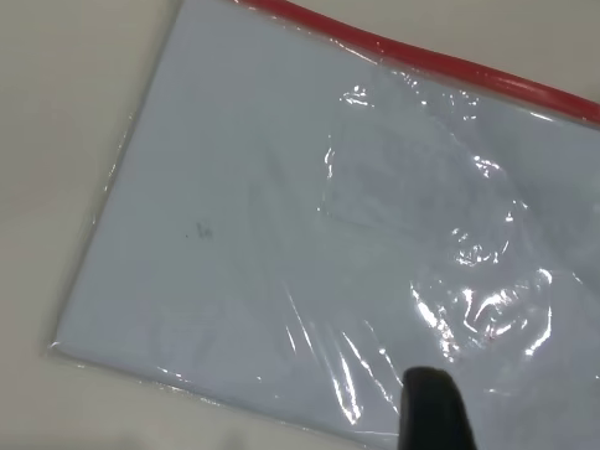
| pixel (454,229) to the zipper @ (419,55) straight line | 102 mm |
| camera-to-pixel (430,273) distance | 420 mm |
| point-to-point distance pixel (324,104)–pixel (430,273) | 113 mm |
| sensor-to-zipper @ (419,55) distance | 438 mm |
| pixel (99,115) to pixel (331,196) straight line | 131 mm |
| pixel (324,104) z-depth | 436 mm |
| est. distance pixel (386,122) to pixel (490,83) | 65 mm |
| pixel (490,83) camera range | 445 mm |
